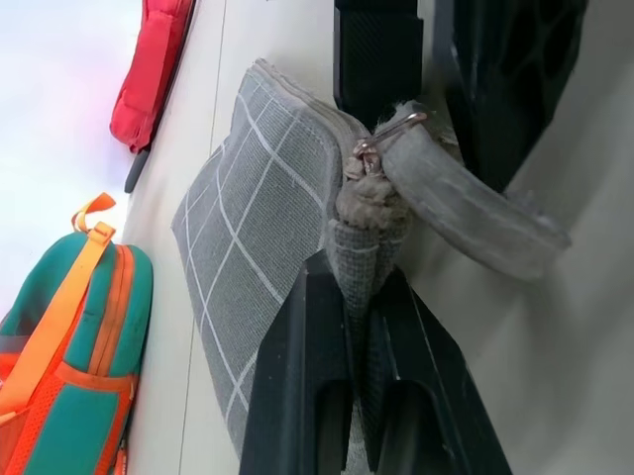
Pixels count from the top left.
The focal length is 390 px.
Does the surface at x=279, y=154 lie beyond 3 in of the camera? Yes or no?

yes

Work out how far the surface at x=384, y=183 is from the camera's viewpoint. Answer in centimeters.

Approximately 6.2 cm.

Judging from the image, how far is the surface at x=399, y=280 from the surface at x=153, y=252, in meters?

About 0.402 m, straight-line.

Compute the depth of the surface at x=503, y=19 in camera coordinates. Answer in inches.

The depth is 2.5 in.

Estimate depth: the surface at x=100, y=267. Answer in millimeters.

The depth is 372 mm.

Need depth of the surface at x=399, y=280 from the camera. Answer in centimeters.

Estimated at 7.2 cm.

